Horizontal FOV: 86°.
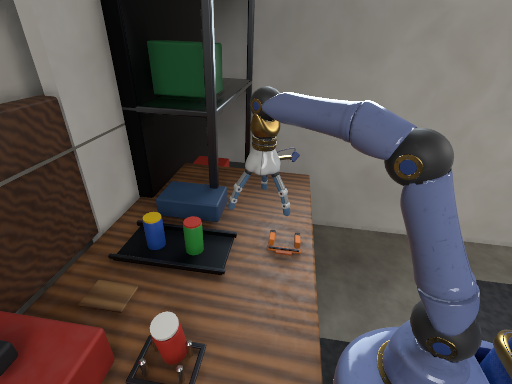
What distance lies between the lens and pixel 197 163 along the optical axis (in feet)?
5.88

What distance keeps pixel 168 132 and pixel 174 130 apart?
0.254ft

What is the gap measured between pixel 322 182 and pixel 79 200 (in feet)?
6.10

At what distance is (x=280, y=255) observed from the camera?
1.03 m

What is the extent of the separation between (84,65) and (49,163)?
0.35 metres

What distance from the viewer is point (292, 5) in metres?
1.79

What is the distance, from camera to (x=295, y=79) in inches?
79.16

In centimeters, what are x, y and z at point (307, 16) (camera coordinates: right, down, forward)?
(34.2, -116.5, 181.3)

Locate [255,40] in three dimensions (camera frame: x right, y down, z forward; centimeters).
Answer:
(-0.4, -106.7, 192.4)

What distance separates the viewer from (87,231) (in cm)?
103.1

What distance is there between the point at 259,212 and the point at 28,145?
860 millimetres

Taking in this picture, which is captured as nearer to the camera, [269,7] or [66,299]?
[66,299]

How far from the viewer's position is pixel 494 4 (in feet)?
5.41

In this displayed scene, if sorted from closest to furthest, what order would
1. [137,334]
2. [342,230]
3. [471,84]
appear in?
[137,334] → [471,84] → [342,230]

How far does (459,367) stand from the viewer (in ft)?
1.63

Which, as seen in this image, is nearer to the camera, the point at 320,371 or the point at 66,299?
the point at 320,371

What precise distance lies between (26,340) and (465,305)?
85.5 centimetres

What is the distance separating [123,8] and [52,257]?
89.5cm

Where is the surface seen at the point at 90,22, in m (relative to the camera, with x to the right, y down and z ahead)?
(-0.561, -0.575, 0.926)

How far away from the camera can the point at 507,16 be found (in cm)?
166.9

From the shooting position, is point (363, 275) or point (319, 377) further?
point (363, 275)

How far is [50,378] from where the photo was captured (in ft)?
1.72

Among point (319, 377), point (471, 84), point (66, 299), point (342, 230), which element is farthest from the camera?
point (342, 230)
